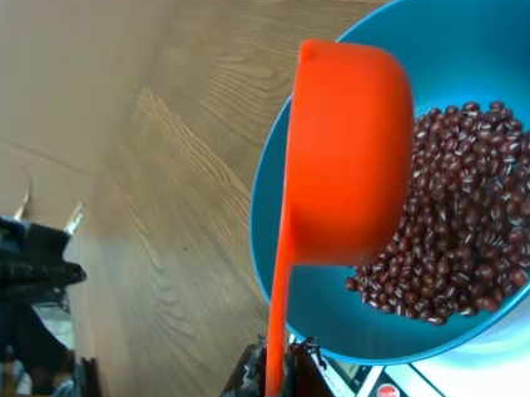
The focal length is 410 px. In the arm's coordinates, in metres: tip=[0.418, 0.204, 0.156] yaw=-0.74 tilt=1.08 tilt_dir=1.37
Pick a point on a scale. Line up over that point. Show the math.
Scale: at (479, 395)
Going straight down, the gripper lands at: (501, 386)
Error right in the image ≈ -0.011 m
Error up in the image ≈ -0.004 m
Image right, in the arm's axes = (cos(yaw), sin(yaw)) = (cos(-0.74), sin(-0.74)) = (0.738, -0.674)
Image up, in the arm's axes = (-sin(yaw), cos(yaw)) = (0.674, 0.738)
Move = error right × image right + error up × image up = -0.011 × (0.738, -0.674) + (-0.004) × (0.674, 0.738) = (-0.011, 0.004) m
New position = tip + move = (0.418, 0.204) + (-0.011, 0.004) = (0.407, 0.208) m
Distance to move = √((-0.011)² + 0.004²) = 0.012 m
Lined up before the move (within 0.02 m)? 0.012 < 0.02, so yes
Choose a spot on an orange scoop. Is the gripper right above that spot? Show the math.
Orange scoop: at (350, 128)
Going straight down, the gripper lands at: (501, 386)
Error right in the image ≈ 0.026 m, after correcting for the viewing angle (in raw pixels, the point is left of the landing spot)
Error up in the image ≈ 0.052 m
Image right, in the arm's axes = (cos(yaw), sin(yaw)) = (cos(-0.74), sin(-0.74)) = (0.738, -0.674)
Image up, in the arm's axes = (-sin(yaw), cos(yaw)) = (0.674, 0.738)
Move = error right × image right + error up × image up = 0.026 × (0.738, -0.674) + 0.052 × (0.674, 0.738) = (0.054, 0.021) m
New position = tip + move = (0.418, 0.204) + (0.054, 0.021) = (0.472, 0.225) m
Distance to move = √(0.054² + 0.021²) = 0.058 m
Lined up (within 0.02 m)? 0.058 ≥ 0.02, so no
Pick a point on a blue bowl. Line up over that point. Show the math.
Blue bowl: at (484, 46)
Going straight down, the gripper lands at: (501, 386)
Error right in the image ≈ 0.040 m, after correcting for the viewing angle (in raw pixels, the point is left of the landing spot)
Error up in the image ≈ 0.143 m
Image right, in the arm's axes = (cos(yaw), sin(yaw)) = (cos(-0.74), sin(-0.74)) = (0.738, -0.674)
Image up, in the arm's axes = (-sin(yaw), cos(yaw)) = (0.674, 0.738)
Move = error right × image right + error up × image up = 0.040 × (0.738, -0.674) + 0.143 × (0.674, 0.738) = (0.126, 0.079) m
New position = tip + move = (0.418, 0.204) + (0.126, 0.079) = (0.544, 0.283) m
Distance to move = √(0.126² + 0.079²) = 0.149 m
Lined up before the move (within 0.02 m)? 0.149 ≥ 0.02, so no
